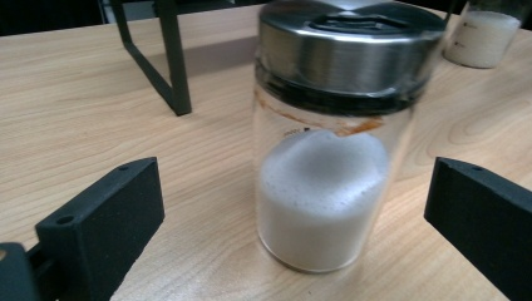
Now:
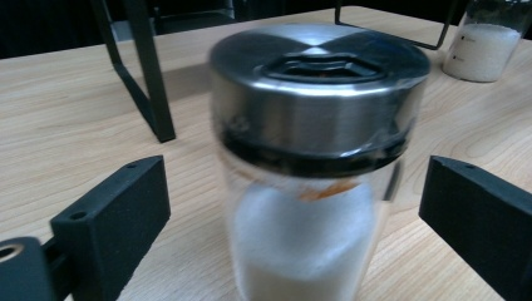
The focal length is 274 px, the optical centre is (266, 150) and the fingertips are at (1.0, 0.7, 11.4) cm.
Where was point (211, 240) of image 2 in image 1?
[233, 199]
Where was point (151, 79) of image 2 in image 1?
[172, 54]
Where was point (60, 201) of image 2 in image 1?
[88, 165]
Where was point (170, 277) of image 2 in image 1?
[197, 229]
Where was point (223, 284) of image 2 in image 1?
[247, 235]
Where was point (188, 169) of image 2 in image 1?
[206, 140]
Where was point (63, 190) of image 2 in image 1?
[90, 155]
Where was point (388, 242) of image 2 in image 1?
[392, 204]
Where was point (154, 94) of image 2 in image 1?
[174, 68]
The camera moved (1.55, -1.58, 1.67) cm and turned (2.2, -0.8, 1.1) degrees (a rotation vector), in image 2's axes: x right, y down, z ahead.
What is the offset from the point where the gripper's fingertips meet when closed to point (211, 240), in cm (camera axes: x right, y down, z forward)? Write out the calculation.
In image 1: (233, 199)
Lens distortion: small
With the camera's turn undone = (233, 199) rotated by (-2.2, 0.8, -1.1) degrees = (238, 210)
Parallax in y = 210 - 240 = -30 px
Pixels from centre = 210 - 150 = 60 px
Depth = (focal length * move down - pixels from centre * move ahead) / parallax = (274 * (-1.58) - 60 * 1.67) / (-30) = (-432.92 - 100.2) / (-30) = -533.12 / (-30) = 17.8 cm
Right of the camera = (x - centre x) * depth / focal length = (211 - 266) * 17.8 / 274 = -3.6 cm
Down from the camera = (y - centre y) * depth / focal length = (240 - 150) * 17.8 / 274 = 5.8 cm
Offset = (right, down, depth) - fingertips = (-3.6, 5.8, 17.8) - (1.0, 0.7, 11.4) = (-4.6, 5.1, 6.4) cm
Would closing now pinch that exact spot? no
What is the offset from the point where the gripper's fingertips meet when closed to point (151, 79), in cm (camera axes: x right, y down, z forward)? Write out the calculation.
In image 1: (172, 54)
Lens distortion: small
With the camera's turn undone = (172, 54) rotated by (-2.2, 0.8, -1.1) degrees = (176, 68)
Parallax in x = 176 - 151 = 25 px
Pixels from centre = 176 - 266 = -90 px
Depth = (focal length * move right - pixels from centre * move ahead) / parallax = (274 * 1.55 - (-90) * 1.67) / 25 = (424.7 - (-150.3)) / 25 = 575 / 25 = 23.0 cm
Right of the camera = (x - centre x) * depth / focal length = (151 - 266) * 23.0 / 274 = -9.7 cm
Down from the camera = (y - centre y) * depth / focal length = (79 - 150) * 23.0 / 274 = -6.0 cm
Offset = (right, down, depth) - fingertips = (-9.7, -6.0, 23.0) - (1.0, 0.7, 11.4) = (-10.7, -6.7, 11.6) cm
Would closing now pinch that exact spot? no
